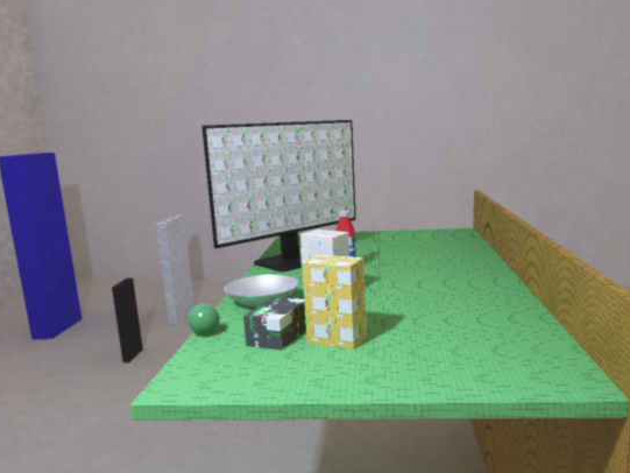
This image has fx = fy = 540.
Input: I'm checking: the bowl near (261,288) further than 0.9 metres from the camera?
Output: Yes.
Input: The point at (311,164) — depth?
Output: ~1.8 metres.
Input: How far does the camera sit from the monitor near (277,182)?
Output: ~1.7 metres.
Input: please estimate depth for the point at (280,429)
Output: ~2.4 metres.
